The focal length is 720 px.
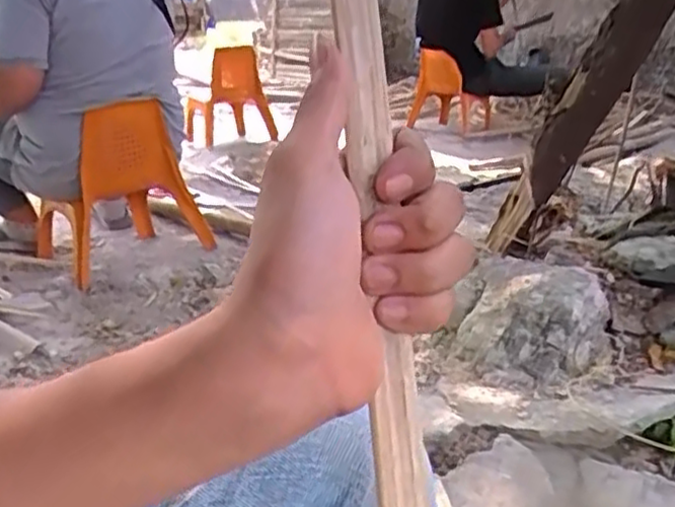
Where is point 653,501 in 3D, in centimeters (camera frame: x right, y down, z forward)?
(37.3, 29.3, 85.4)

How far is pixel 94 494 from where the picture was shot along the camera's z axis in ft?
0.85

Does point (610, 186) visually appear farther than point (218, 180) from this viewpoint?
No

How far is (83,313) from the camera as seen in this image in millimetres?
1565

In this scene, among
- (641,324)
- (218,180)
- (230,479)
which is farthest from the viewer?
(218,180)

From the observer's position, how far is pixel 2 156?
1.70 meters

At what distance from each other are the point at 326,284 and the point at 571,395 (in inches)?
32.60

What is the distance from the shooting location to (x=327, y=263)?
23.3 cm

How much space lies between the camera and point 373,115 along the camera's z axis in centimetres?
28.1

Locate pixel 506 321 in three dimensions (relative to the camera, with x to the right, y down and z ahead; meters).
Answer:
(0.256, 0.104, 1.094)

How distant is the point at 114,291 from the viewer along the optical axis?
164.5cm

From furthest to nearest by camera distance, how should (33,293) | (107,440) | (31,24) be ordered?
(33,293), (31,24), (107,440)

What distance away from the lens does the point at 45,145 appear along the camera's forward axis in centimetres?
167.2

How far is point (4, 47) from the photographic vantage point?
1.48m

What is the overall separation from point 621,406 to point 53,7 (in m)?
1.34

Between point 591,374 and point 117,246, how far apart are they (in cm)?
136.9

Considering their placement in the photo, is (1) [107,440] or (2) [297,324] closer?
(2) [297,324]

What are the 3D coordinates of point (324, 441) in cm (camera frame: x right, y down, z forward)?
(-0.5, 7.9, 30.5)

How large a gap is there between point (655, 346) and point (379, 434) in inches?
34.91

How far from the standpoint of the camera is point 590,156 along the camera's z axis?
2.54 meters

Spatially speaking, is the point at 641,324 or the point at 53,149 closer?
the point at 641,324

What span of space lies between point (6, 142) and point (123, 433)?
1634mm

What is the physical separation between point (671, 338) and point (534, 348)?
20.0 cm
